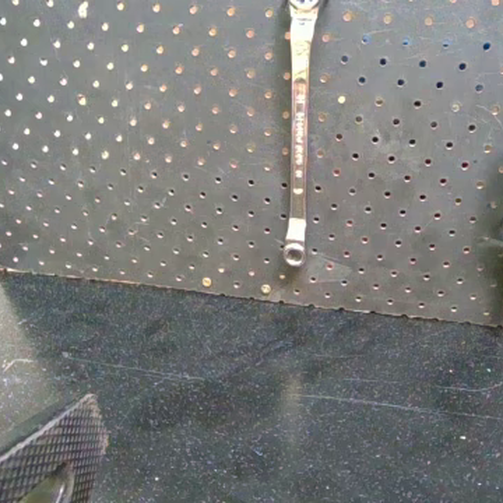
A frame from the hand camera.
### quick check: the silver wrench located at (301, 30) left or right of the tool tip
left

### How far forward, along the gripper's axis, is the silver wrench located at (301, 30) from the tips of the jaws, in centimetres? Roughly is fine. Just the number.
25

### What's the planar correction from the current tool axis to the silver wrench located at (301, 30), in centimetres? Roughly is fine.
left: 2, then up: 7

